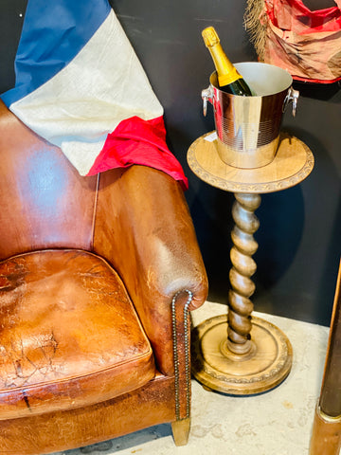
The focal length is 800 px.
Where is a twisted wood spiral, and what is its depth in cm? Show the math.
Location: (242, 271)
Edges: (239, 353), (244, 193)
Apparent span = √((244 − 239)² + (353 − 193)²) = 160 px
Actual span ≈ 42.3 cm
Distance = focal length × actual span / apparent span = 800 × 42.3 / 160 = 211.5 cm
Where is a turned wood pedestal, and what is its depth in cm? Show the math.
Location: (241, 332)
Edges: (237, 394), (282, 135)
Apparent span = √((282 − 237)² + (394 − 135)²) = 263 px
Actual span ≈ 72.5 cm
Distance = focal length × actual span / apparent span = 800 × 72.5 / 263 = 220.5 cm
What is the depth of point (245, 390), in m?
2.18
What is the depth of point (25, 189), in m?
2.14
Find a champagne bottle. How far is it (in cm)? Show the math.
Location: (224, 66)
Edges: (205, 28), (243, 96)
Apparent span = √((243 − 205)² + (96 − 28)²) = 78 px
Actual span ≈ 18.3 cm
Distance = focal length × actual span / apparent span = 800 × 18.3 / 78 = 187.7 cm
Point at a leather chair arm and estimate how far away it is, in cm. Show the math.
Location: (151, 247)
Edges: (130, 168), (171, 371)
Apparent span = √((171 − 130)² + (371 − 168)²) = 207 px
Actual span ≈ 49.3 cm
Distance = focal length × actual span / apparent span = 800 × 49.3 / 207 = 190.5 cm
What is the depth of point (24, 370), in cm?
180.6
